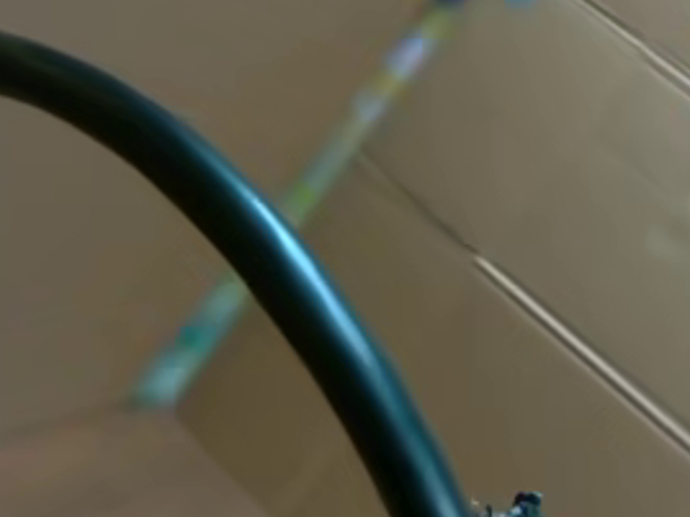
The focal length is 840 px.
* **how much farther pixel (310, 399) is than pixel (1, 222):** 32.3 centimeters.
* **pixel (245, 513) camera distance:** 109.3 centimeters.
* **dist pixel (310, 399) to pixel (1, 222):** 45.4 centimeters.
* **distance camera to pixel (490, 423):** 96.8 centimeters.
* **dist pixel (642, 42) to pixel (245, 513):** 74.8 centimeters.
* **pixel (578, 24) z distance from camera:** 92.7 centimeters.
* **camera depth of pixel (642, 42):** 89.1 centimeters.
